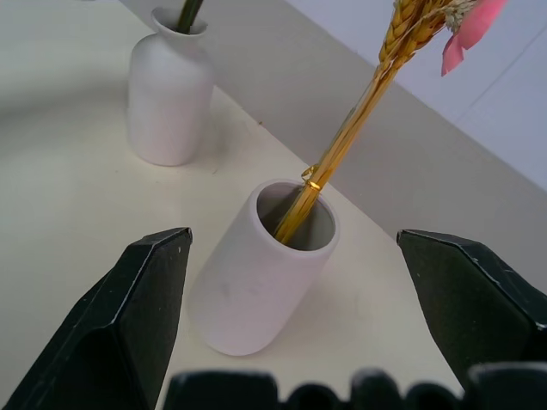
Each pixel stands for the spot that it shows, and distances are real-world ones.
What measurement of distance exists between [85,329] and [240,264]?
0.466 feet

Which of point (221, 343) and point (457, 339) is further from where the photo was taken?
point (221, 343)

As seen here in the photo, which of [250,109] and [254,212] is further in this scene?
[250,109]

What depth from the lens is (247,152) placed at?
0.430m

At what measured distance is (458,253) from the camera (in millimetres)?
75

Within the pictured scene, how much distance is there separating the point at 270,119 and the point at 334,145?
1.028 feet

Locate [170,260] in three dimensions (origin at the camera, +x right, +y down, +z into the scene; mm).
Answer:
(-25, 14, 84)

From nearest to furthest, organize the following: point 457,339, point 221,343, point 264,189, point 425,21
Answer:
point 457,339
point 425,21
point 264,189
point 221,343

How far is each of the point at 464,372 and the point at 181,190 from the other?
31.6 centimetres

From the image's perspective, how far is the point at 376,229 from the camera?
42.6 centimetres

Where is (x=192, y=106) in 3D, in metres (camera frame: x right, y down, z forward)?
(-0.074, -0.090, 0.308)

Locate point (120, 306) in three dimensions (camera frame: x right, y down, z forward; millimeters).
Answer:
(-27, 18, 60)

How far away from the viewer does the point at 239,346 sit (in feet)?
0.827

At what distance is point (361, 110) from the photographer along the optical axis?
185 millimetres

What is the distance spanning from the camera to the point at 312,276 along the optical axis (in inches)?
7.72

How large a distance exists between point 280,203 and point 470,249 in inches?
5.75

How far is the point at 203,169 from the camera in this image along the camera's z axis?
0.383 m

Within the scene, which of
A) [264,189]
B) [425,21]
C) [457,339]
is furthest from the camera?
[264,189]

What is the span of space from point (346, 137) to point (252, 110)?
0.324 metres

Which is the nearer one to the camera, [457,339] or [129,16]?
[457,339]

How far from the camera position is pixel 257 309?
0.703 ft

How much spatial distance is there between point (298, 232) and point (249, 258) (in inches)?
1.66

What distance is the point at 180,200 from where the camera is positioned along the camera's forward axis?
0.345m
